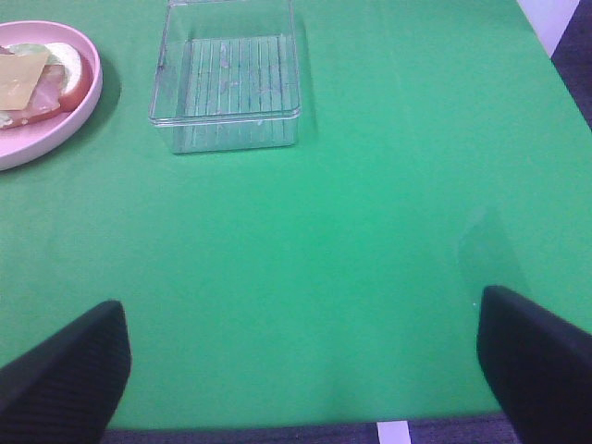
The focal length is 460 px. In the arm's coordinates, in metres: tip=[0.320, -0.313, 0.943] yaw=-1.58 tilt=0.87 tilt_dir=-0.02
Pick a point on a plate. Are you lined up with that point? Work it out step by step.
Plate: at (28, 142)
Spot straight below the gripper: (282, 411)
Offset right in the image ≈ -0.242 m
Offset up in the image ≈ 0.238 m
Image right, in the arm's axes = (cos(yaw), sin(yaw)) = (cos(-1.58), sin(-1.58)) = (-0.009, -1.000)
Image up, in the arm's axes = (-sin(yaw), cos(yaw)) = (1.000, -0.009)
Move = offset right * image right + offset up * image up = -0.242 * (-0.009, -1.000) + 0.238 * (1.000, -0.009) = (0.240, 0.240) m
Target = tip + move = (0.320, -0.313) + (0.240, 0.240) = (0.560, -0.073) m
Distance to move = sqrt(0.240^2 + 0.240^2) = 0.339 m
Lined up (within 0.02 m)? 0.339 >= 0.02, so no
